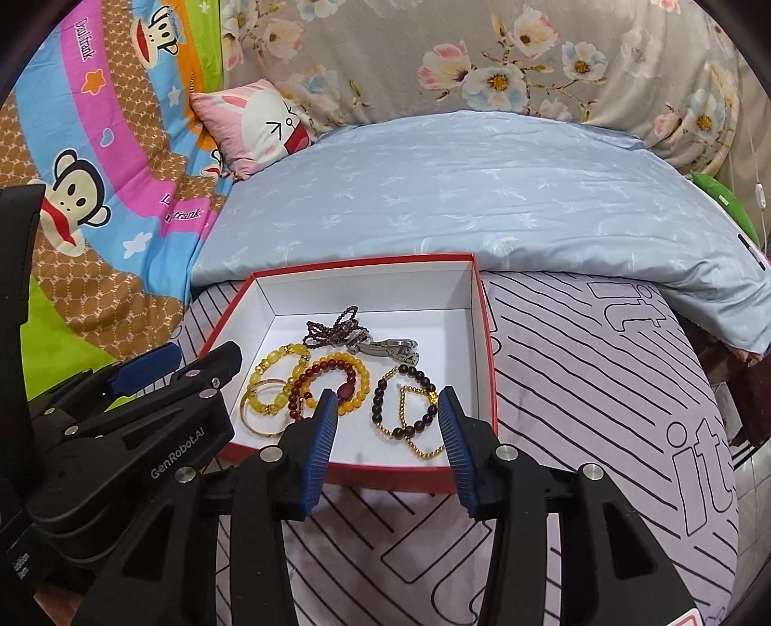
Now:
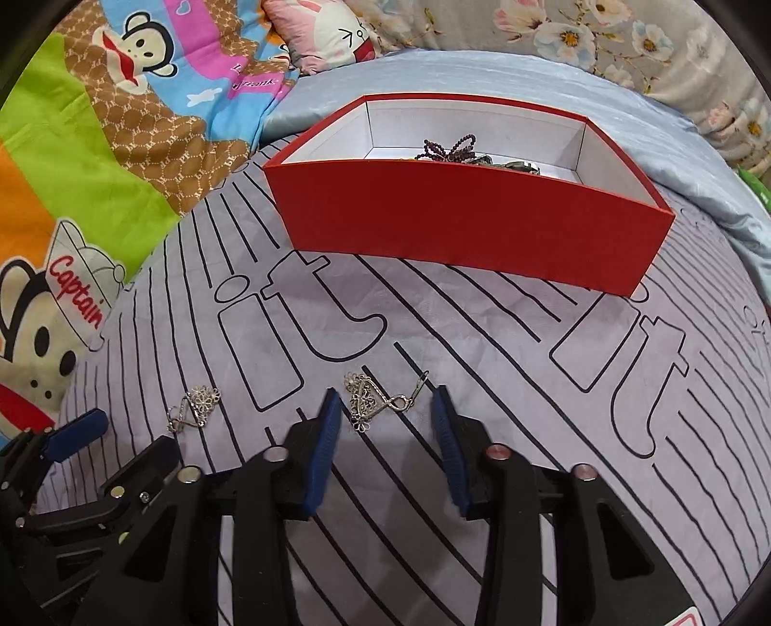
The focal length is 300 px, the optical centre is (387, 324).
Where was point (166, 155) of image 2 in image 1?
[114, 318]
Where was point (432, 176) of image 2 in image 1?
hidden
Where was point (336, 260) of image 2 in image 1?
hidden
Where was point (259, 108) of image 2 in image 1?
[185, 257]
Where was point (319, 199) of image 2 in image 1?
hidden
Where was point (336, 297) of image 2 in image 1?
hidden
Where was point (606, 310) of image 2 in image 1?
[450, 512]
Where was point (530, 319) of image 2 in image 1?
[373, 529]
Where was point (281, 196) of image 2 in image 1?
hidden
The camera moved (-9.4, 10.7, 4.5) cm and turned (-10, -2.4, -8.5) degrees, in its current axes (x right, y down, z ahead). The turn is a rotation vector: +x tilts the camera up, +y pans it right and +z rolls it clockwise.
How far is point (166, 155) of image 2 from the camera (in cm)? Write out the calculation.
Same point in image 1: (114, 318)
Lens distortion: too large to triangulate
Estimated depth ≈ 27.6 cm
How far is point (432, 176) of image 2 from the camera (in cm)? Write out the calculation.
Same point in image 1: hidden, so can't triangulate
Estimated depth ≈ 12.5 cm
